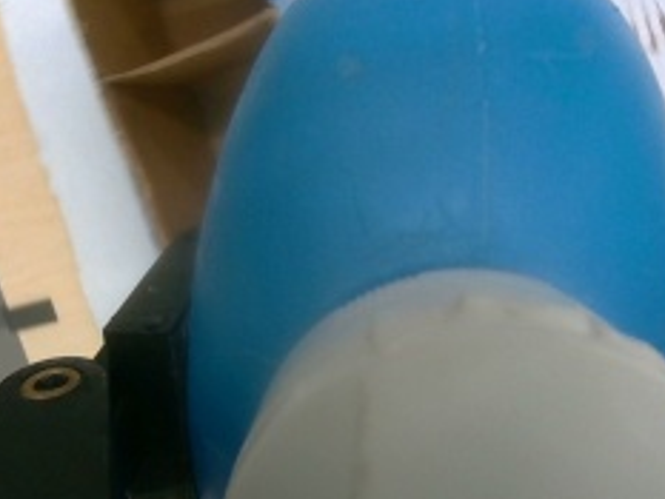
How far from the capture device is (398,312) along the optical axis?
69 mm

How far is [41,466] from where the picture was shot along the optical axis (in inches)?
2.65

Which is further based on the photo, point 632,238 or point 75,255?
point 75,255

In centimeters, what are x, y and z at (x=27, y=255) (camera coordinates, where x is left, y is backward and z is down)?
(25.8, -52.9, 0.4)

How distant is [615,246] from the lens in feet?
0.260

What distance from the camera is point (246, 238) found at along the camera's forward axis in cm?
8.8

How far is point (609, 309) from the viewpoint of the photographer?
0.077m

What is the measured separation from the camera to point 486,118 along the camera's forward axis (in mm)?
81

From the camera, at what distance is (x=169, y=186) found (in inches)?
14.10

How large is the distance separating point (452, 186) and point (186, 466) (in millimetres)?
56

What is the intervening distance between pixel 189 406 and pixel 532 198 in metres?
0.056

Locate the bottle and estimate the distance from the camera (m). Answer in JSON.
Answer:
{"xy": [455, 166], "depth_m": 0.079}

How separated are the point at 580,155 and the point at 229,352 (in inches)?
2.14

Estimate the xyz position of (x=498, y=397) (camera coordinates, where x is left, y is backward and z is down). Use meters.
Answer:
(-0.016, -0.059, 0.014)

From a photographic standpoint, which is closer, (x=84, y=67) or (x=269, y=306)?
(x=269, y=306)

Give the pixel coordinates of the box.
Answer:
(172, 52)

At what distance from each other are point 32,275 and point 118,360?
1.631 feet

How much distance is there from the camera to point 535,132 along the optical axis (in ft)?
0.266

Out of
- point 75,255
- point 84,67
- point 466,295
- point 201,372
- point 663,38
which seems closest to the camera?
point 466,295
